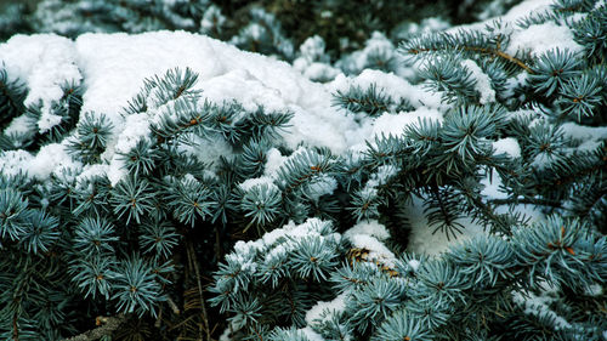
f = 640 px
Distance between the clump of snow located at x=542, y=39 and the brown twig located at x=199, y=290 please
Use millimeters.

~476 millimeters

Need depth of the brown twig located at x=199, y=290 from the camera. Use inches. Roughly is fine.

I'd say 26 inches.

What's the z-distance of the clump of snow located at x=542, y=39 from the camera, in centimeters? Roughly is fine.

Its depth is about 73 centimeters.

